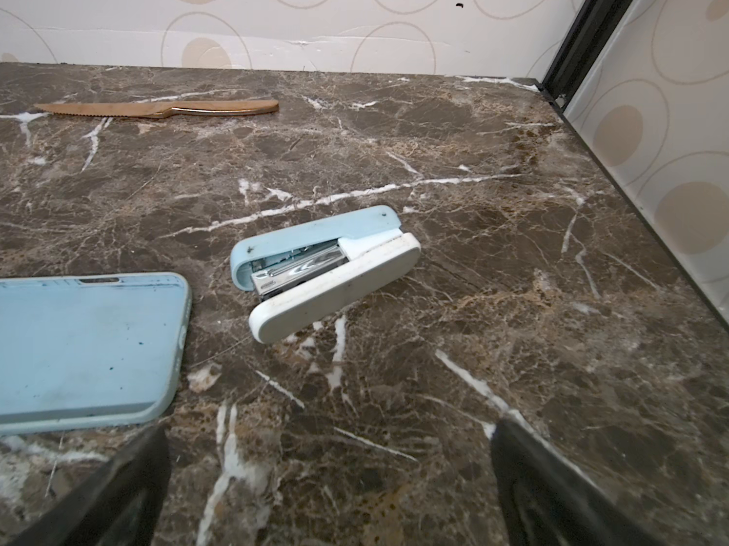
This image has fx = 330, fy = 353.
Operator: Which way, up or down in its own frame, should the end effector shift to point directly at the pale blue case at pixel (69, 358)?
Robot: Down
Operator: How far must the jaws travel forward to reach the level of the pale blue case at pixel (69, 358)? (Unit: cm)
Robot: Approximately 6.6 cm
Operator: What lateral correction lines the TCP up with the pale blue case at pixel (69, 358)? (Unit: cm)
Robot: Left: 13.2 cm
